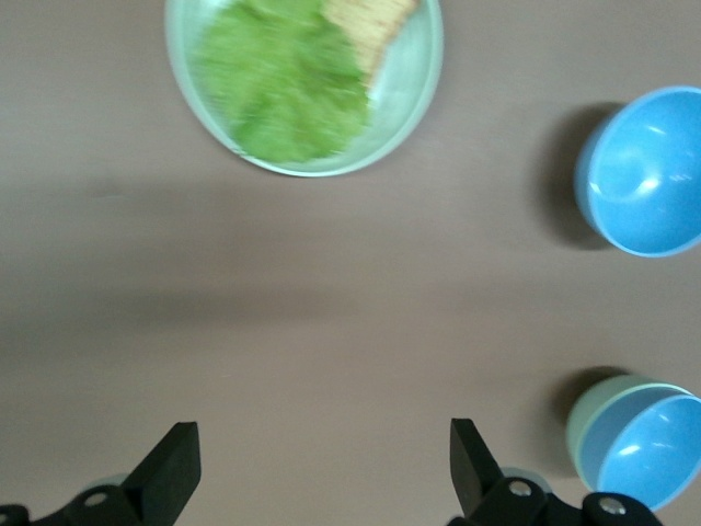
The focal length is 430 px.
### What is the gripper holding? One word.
Nothing

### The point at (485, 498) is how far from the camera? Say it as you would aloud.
One hundred two millimetres

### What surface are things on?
They are on a smooth, plain greyish-beige surface.

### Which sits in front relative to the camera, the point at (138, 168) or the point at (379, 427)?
The point at (138, 168)

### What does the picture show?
A robot gripper is above a plain surface with blue and pale green bowls and a pale green dish holding leafy greens and what looks like a slice of bread.

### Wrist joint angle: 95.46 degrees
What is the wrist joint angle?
95.46 degrees

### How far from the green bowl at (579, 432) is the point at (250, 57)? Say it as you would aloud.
Four hundred thirty-four millimetres

